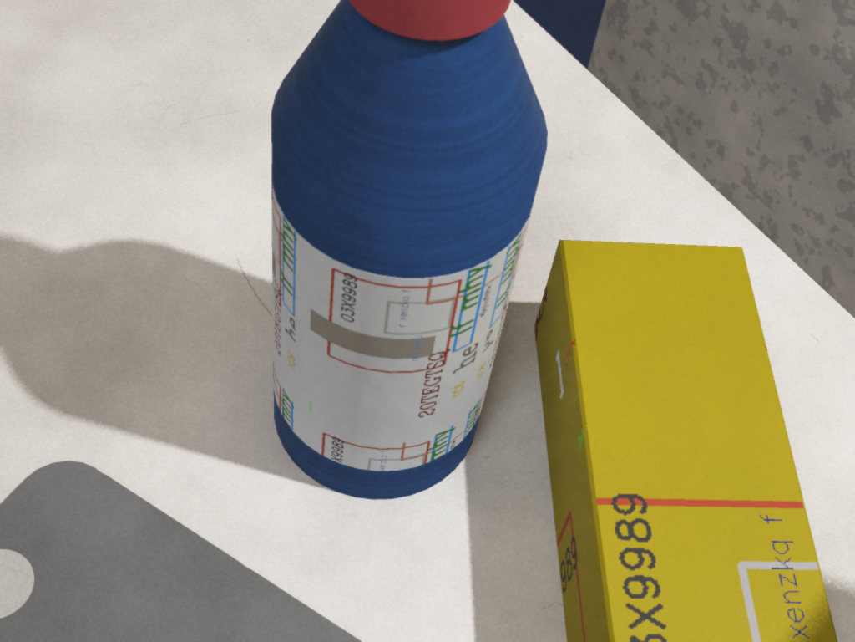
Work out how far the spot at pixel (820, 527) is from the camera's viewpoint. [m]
about 0.314 meters

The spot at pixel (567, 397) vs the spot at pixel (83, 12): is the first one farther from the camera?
no

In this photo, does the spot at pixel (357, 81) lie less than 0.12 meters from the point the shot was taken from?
no

